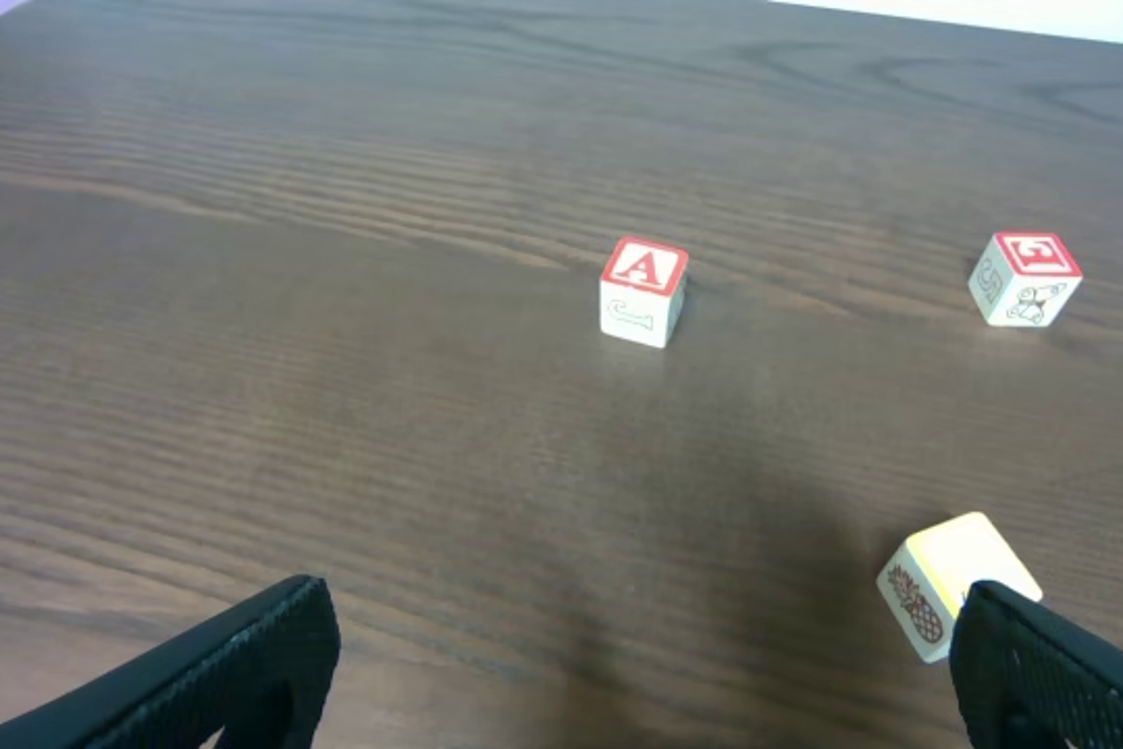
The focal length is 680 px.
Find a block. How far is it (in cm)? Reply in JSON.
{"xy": [955, 554], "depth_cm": 19.9}
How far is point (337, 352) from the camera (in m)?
0.280
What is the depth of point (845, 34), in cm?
49.5
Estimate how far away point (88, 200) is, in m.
0.337
